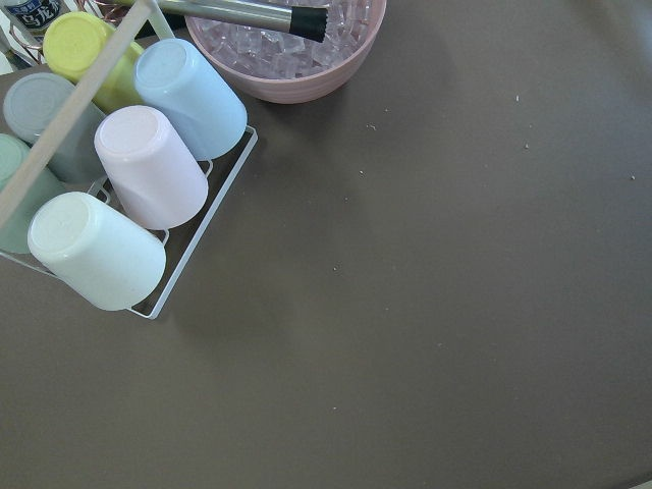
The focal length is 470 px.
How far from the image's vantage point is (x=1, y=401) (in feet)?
1.51

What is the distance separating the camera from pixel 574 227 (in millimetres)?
488

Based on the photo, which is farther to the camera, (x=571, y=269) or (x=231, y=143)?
(x=571, y=269)

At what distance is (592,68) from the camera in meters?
0.54

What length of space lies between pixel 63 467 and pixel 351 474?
270 mm

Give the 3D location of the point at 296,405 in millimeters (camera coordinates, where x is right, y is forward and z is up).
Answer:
(-28, 450, -151)

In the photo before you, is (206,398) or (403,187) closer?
(206,398)

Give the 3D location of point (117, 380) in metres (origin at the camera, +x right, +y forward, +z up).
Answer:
(-0.204, 0.462, -0.130)

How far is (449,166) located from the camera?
512 mm

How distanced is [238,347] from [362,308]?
12.8 centimetres

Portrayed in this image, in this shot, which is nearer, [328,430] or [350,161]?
[328,430]

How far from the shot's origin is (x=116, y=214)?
363mm

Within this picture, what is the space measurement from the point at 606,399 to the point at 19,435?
0.56m

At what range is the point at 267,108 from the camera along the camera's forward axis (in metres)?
0.54

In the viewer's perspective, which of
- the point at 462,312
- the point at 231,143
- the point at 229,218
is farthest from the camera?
the point at 229,218

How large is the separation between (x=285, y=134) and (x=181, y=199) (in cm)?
17.2

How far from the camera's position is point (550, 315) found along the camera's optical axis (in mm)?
464

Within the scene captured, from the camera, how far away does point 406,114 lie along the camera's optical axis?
0.53 meters

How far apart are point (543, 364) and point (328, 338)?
207mm

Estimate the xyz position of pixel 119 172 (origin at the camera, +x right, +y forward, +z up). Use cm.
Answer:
(-16.1, 36.8, 5.8)

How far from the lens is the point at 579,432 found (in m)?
0.43

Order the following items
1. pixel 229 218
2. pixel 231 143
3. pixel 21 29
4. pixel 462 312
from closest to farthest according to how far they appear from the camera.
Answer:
1. pixel 231 143
2. pixel 462 312
3. pixel 229 218
4. pixel 21 29

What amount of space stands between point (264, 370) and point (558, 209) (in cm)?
34.3
